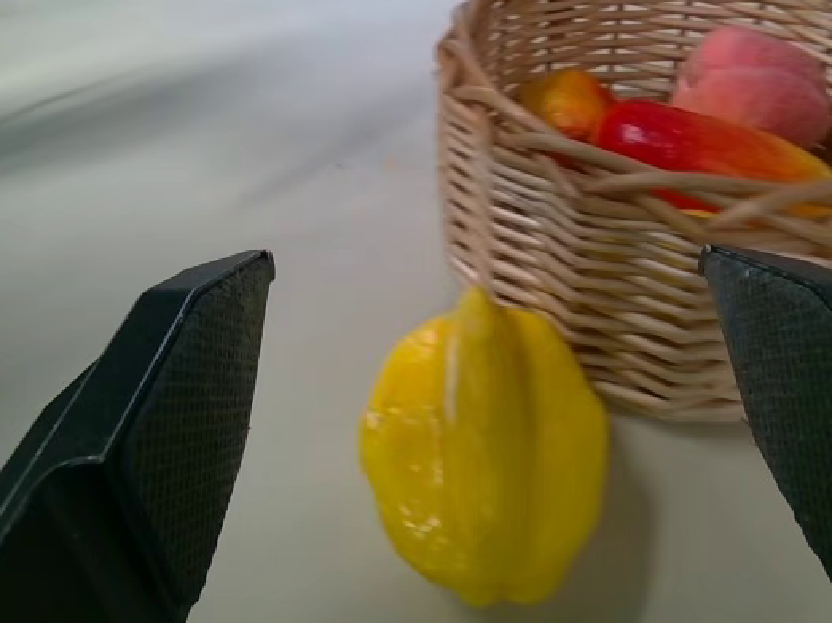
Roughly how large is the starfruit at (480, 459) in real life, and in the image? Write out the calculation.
Physical span: about 7.7 cm
Endpoints: (416, 568), (556, 332)
Span in the image = sqrt((556 - 416)^2 + (568 - 332)^2) = 274 px
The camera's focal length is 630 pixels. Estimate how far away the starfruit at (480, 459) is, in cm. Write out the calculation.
Depth = focal length * physical span / span in the image = 630 * 7.7 / 274 = 17.7 cm
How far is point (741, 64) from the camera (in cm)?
27.4
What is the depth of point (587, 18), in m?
0.303
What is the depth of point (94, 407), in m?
0.060
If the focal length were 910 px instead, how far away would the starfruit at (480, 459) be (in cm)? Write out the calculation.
Depth = focal length * physical span / span in the image = 910 * 7.7 / 274 = 25.6 cm
